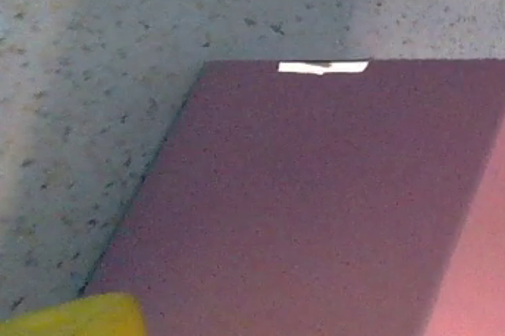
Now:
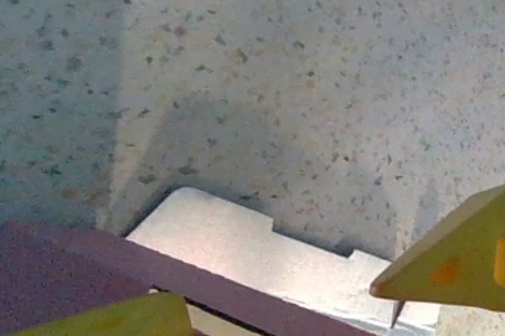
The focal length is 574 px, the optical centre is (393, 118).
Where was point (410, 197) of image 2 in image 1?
hidden
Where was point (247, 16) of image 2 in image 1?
out of view
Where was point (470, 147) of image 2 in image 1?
out of view
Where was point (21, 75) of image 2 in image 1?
out of view
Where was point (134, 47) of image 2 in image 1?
out of view
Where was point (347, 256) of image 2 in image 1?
hidden
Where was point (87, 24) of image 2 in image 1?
out of view
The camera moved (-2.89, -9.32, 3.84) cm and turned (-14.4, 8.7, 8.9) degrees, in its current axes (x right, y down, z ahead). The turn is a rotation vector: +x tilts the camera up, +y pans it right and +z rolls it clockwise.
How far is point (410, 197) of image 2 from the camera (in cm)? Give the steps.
Match in image 1: hidden, so can't triangulate
Estimated depth ≈ 23.9 cm
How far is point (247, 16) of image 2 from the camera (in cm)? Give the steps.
Match in image 1: out of view, so can't triangulate
Estimated depth ≈ 17.2 cm
